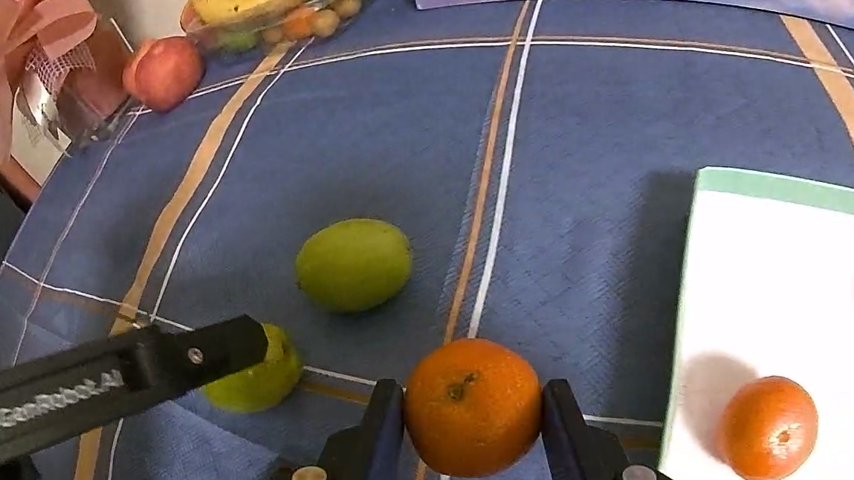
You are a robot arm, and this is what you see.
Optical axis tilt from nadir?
37°
